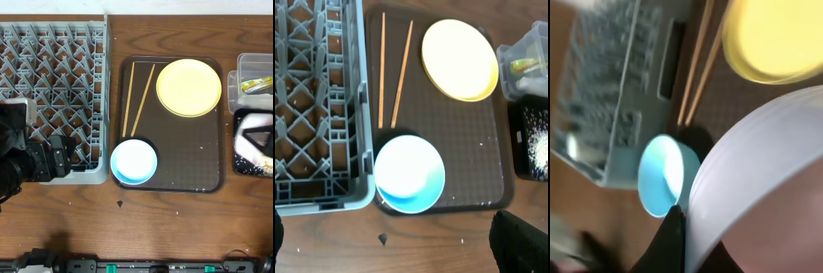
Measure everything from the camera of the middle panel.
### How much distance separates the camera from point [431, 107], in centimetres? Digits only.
48.6

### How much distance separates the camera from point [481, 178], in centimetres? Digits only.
49.7

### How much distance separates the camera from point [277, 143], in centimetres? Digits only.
34.4

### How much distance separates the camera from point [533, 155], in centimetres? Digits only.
56.8

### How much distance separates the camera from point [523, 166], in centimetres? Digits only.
52.9

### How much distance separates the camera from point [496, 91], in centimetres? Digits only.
57.0

